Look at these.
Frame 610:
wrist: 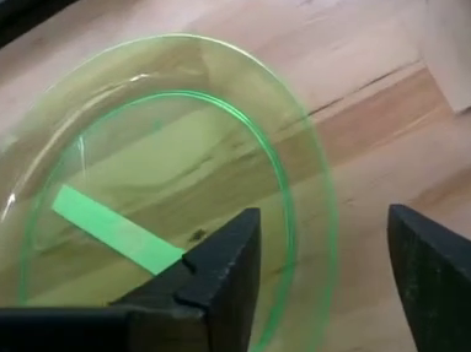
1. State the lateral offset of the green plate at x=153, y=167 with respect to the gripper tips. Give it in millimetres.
left 65
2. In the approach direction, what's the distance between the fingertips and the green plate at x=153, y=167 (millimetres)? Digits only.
53
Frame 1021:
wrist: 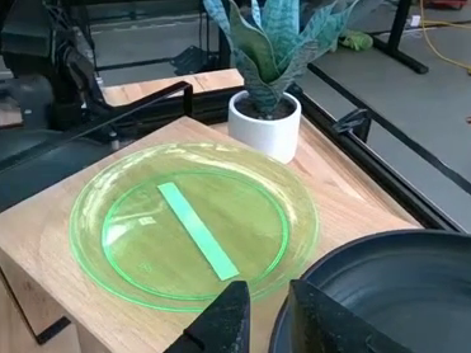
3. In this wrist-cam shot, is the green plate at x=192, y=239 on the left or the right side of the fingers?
left
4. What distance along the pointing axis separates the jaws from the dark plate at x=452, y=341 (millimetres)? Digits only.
73
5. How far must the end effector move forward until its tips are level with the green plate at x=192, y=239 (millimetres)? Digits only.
149
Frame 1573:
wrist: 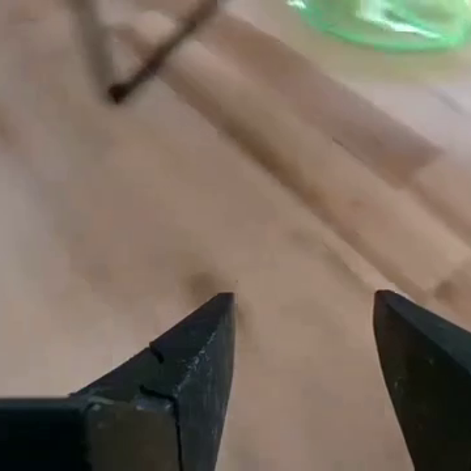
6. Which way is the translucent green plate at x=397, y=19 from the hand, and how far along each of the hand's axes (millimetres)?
right 85 / up 96 / forward 255
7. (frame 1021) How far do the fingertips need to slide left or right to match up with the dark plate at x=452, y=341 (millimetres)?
right 98
